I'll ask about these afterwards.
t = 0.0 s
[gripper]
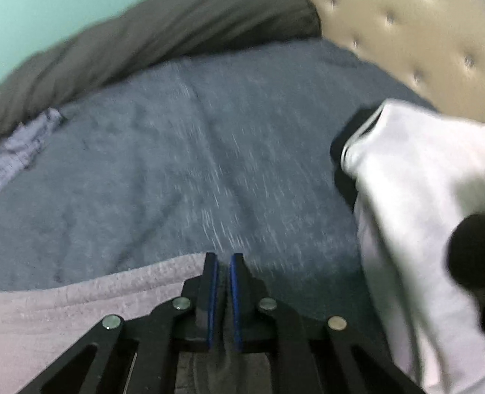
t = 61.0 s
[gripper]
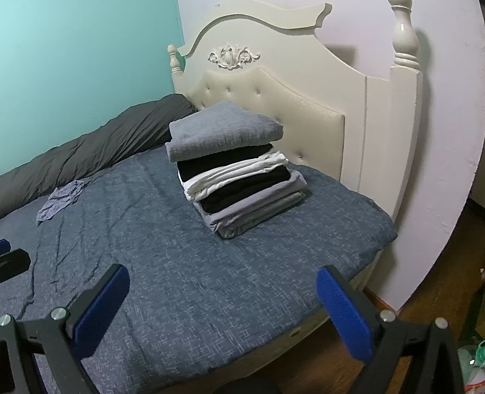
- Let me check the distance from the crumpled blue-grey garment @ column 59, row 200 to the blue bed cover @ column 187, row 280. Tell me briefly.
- 83.8 cm or so.
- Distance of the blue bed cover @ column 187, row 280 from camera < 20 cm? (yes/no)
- No.
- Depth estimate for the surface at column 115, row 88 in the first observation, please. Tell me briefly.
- Estimated at 44.5 cm.
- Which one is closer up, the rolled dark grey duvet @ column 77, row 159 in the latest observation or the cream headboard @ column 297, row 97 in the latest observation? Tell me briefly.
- The cream headboard, it seems.
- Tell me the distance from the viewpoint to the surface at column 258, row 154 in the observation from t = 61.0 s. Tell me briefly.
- Estimated at 51.0 cm.
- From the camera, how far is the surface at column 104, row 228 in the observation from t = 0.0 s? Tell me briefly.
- Depth: 21.0 cm.
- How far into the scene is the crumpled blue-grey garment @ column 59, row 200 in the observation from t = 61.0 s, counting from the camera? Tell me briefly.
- About 80.8 cm.
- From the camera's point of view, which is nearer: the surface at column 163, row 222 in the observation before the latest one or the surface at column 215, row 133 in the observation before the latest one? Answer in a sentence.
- Pretty sure it's the surface at column 163, row 222 in the observation before the latest one.
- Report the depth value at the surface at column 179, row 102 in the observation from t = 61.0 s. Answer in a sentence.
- It's about 114.5 cm away.
